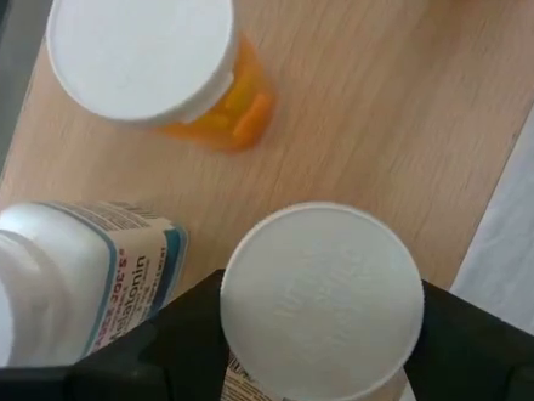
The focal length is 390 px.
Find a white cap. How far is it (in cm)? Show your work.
Position in the image: (323, 293)
Edges: (221, 303), (422, 303)
Apparent span = 422 − 221 = 201 px
Physical span ≈ 4.2 cm
Distance = focal length × physical span ÷ apparent span = 390 × 4.2 ÷ 201 = 8.1 cm
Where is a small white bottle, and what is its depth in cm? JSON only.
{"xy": [15, 294], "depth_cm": 8.6}
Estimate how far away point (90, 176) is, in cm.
16.5
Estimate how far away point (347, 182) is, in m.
0.143
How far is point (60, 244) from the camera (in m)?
0.096
